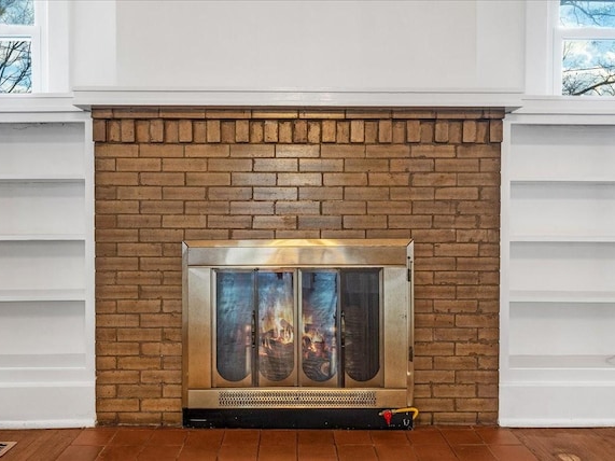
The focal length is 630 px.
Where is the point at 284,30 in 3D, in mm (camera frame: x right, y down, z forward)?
(-112, -991, 3145)

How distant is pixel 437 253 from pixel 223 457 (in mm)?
1454

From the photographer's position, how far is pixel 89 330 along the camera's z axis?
3.26 meters

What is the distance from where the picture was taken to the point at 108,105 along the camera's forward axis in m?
3.10

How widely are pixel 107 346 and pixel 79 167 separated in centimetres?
102

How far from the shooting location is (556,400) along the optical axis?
130 inches

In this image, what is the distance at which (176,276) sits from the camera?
3.26m

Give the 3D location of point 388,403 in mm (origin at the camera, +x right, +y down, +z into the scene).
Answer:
(407, 872, 3211)

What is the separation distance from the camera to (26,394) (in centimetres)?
322

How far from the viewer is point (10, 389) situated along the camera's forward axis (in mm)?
3214

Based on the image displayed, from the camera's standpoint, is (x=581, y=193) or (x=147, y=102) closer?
(x=147, y=102)

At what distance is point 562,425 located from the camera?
3.30 m

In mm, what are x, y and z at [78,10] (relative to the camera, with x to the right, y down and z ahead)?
(-1213, -1165, 3330)

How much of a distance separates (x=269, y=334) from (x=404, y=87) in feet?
4.58

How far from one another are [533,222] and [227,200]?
5.79 ft

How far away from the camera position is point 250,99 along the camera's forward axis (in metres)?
3.08

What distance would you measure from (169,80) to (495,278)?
1940 millimetres

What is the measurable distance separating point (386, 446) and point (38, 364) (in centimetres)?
186

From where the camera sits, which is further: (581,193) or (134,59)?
(581,193)

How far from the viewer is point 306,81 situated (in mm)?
3169
